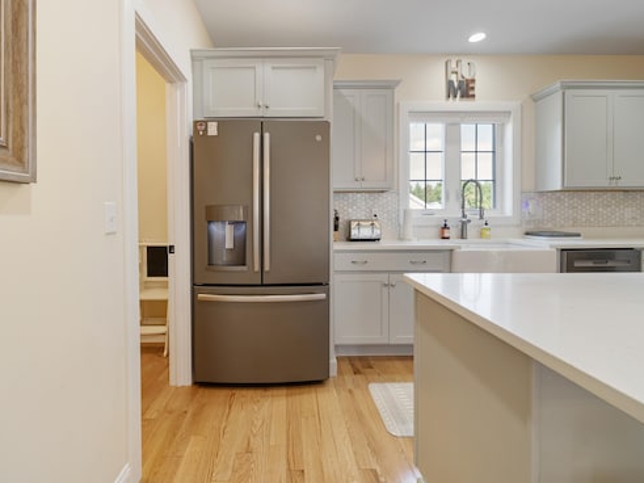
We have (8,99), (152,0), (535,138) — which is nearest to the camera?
(8,99)

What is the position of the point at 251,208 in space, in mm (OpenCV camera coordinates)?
(-483, -227, 2417)

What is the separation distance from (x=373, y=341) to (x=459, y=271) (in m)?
0.89

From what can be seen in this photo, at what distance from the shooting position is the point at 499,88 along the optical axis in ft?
12.0

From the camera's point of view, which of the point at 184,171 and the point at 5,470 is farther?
the point at 184,171

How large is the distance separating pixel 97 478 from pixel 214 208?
156cm

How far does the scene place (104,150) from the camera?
1276 mm

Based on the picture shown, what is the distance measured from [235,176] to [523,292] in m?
1.82

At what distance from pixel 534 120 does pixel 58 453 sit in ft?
14.0

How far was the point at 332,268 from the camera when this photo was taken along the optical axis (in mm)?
2811

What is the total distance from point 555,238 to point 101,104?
3.52 meters

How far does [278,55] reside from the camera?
2.57 m

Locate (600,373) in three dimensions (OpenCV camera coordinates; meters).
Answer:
(0.40, 0.19, 0.58)

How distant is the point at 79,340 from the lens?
1.13 m

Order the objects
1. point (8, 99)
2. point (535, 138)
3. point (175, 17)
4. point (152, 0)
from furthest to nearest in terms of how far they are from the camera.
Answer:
point (535, 138) > point (175, 17) > point (152, 0) > point (8, 99)

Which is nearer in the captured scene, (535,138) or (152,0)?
(152,0)

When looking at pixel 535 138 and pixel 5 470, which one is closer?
pixel 5 470

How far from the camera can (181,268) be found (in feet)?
7.98

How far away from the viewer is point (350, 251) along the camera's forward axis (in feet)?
9.90

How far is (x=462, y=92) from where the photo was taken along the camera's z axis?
143 inches

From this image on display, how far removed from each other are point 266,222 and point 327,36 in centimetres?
183

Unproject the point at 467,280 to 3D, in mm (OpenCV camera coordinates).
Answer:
(517, 136, 1377)

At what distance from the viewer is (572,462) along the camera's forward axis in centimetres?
82
